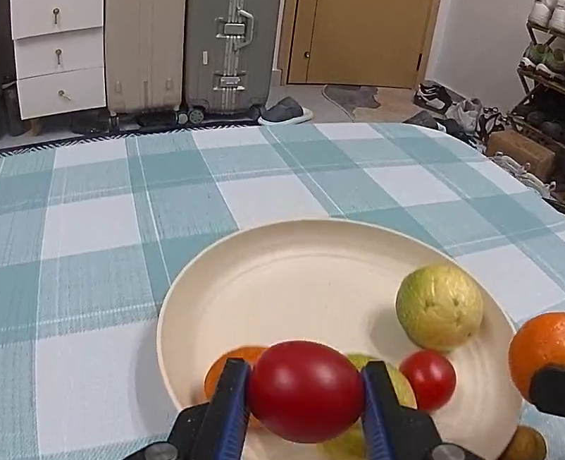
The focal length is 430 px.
### Is the spot at pixel (211,277) or the tomato seen at (306,400) the nearer one?
The tomato seen at (306,400)

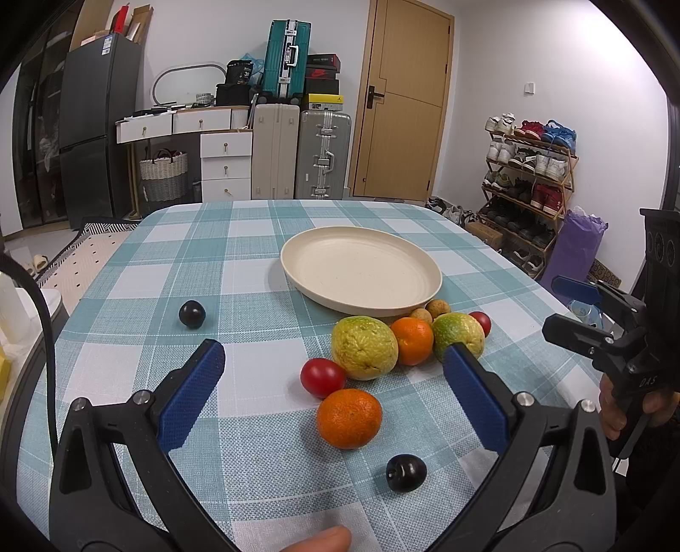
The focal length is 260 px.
### Is the checked tablecloth seen at (170,254) or the dark plum seen at (406,473) the nearer one?
The dark plum

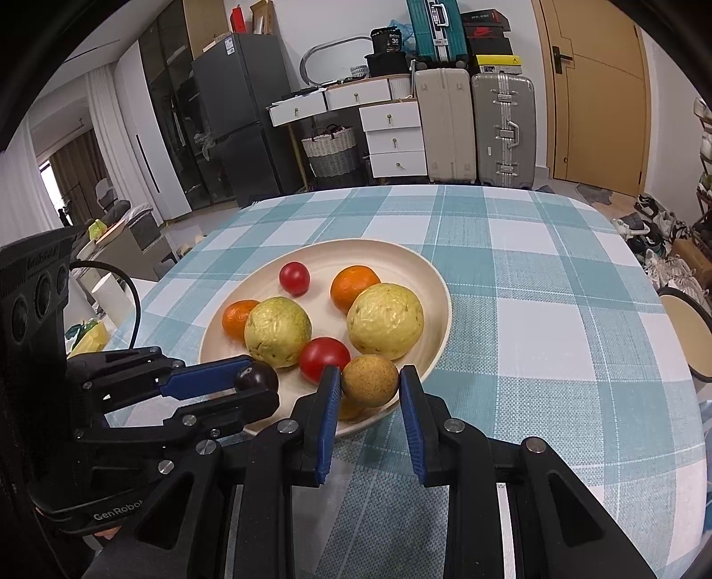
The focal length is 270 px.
### Is the spot at pixel (339,528) or the spot at pixel (563,408) the nearer one?
The spot at pixel (339,528)

